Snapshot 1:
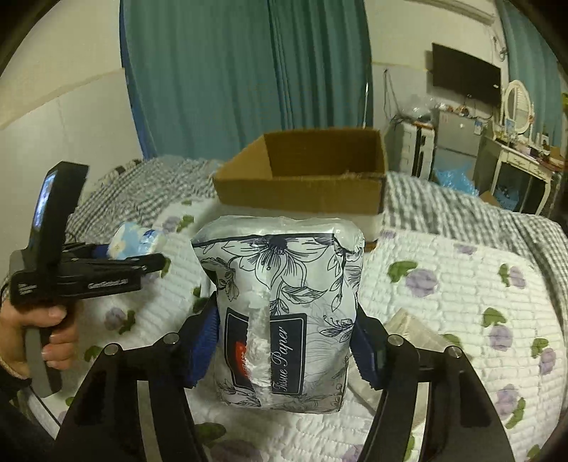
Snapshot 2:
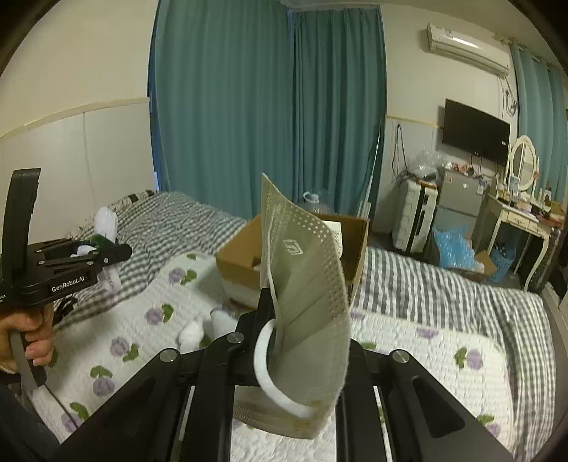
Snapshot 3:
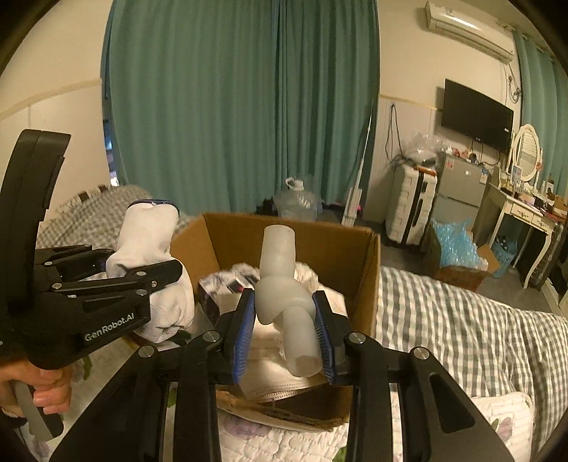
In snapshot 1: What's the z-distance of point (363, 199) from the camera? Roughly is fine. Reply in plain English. From the lens, point (363, 199) is about 220 mm away.
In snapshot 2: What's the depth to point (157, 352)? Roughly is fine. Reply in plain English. The distance from the camera to point (157, 352) is 288 mm.
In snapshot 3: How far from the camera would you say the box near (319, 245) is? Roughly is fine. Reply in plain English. Measured from the camera, the box near (319, 245) is 241 mm away.
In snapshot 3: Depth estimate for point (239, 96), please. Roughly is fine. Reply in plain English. Point (239, 96) sits 1307 mm from the camera.
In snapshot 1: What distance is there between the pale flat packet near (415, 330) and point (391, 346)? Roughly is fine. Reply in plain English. In the real scene, the pale flat packet near (415, 330) and point (391, 346) are separated by 119 mm, point to point.
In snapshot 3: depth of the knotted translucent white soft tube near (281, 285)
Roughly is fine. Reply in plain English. The depth of the knotted translucent white soft tube near (281, 285) is 111 mm.
